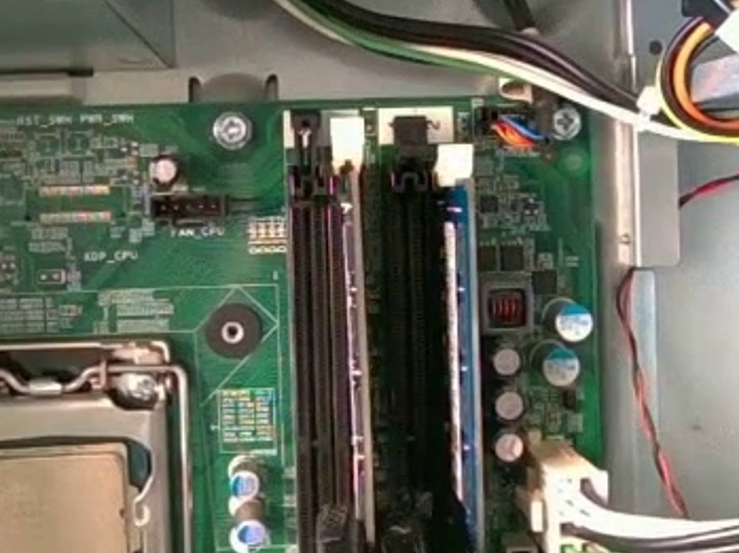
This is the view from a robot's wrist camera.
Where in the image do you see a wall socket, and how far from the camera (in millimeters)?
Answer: I don't see a wall socket.
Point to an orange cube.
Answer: I'd need a view that shows the orange cube, and this one doesn't.
Give the depth of the CPU socket relative to the camera. Give it in millimeters. Tell me briefly.
Answer: Looks like 178 mm.
Locate the motherboard and estimate the distance from the camera (millimeters).
Answer: column 79, row 229, 177 mm
Quick one: depth of the surface at column 695, row 47, in millimeters? Tell me briefly.
Answer: 156 mm or so.
